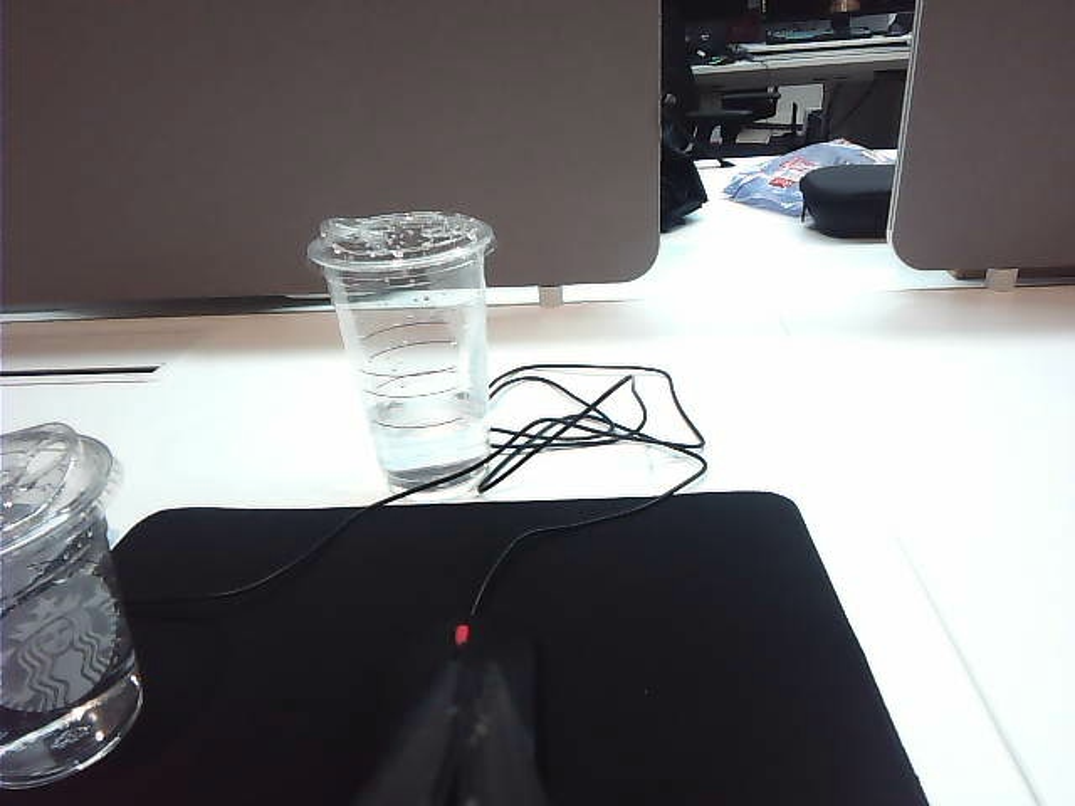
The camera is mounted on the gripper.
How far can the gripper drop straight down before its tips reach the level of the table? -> I'd estimate 16.7 centimetres.
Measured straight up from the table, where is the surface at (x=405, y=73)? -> It's 20.6 centimetres up.
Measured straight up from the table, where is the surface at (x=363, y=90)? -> Its height is 19.6 centimetres.
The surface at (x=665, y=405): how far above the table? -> It's 0.0 centimetres up.
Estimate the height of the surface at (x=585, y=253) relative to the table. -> Its height is 4.9 centimetres.
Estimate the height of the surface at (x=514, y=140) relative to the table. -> It's 14.9 centimetres up.
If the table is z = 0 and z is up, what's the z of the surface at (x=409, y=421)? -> It's 5.2 centimetres up.
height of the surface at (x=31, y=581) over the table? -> It's 9.2 centimetres up.
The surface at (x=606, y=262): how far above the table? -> Its height is 4.0 centimetres.
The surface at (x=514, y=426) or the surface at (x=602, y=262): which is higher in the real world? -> The surface at (x=602, y=262) is higher.
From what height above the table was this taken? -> The camera is at 24.3 centimetres.
